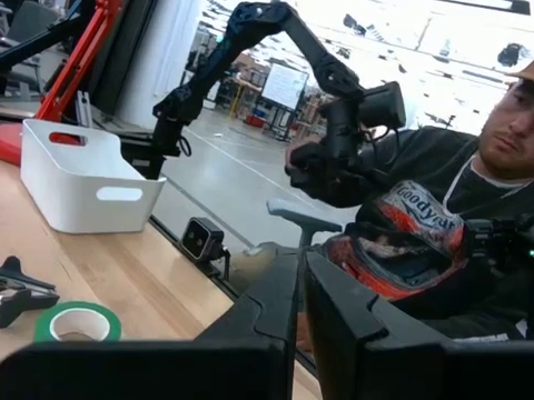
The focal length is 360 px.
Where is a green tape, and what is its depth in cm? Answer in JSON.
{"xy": [85, 318], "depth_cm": 29.9}
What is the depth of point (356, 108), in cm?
52.3
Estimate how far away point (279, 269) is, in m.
0.091
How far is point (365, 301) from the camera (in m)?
0.072
